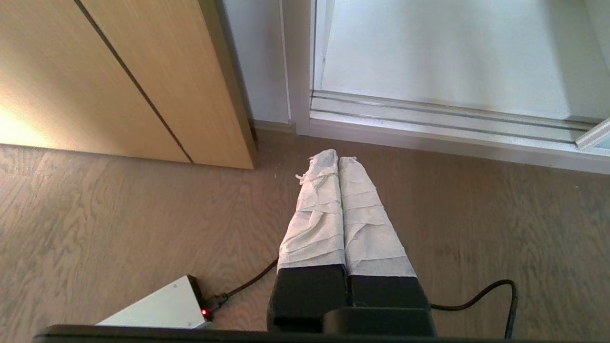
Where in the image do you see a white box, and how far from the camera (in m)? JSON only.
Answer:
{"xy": [157, 307], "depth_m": 0.611}

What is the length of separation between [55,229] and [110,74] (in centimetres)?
47.8

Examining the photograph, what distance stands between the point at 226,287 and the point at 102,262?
0.296 metres

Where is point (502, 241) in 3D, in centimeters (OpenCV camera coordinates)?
(46.3, 15.5, 72.7)

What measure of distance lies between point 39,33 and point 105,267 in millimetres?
498

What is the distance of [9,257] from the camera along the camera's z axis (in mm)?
712

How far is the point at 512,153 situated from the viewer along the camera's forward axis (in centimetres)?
79.1

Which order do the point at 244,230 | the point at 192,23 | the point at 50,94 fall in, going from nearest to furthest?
the point at 192,23, the point at 50,94, the point at 244,230

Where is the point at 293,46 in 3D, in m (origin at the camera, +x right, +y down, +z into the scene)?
(-0.024, -0.235, 0.563)

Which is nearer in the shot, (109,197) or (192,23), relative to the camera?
(192,23)

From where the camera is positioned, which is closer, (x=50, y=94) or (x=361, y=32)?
(x=50, y=94)

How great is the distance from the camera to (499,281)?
2.257ft

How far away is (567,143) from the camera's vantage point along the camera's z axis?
29.86 inches

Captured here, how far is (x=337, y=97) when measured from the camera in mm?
815

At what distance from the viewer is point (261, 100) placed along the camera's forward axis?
703 mm

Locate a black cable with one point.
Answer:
(514, 298)

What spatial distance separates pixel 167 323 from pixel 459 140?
777 mm

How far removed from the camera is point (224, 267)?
698 millimetres

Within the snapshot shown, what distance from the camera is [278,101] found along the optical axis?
706 millimetres
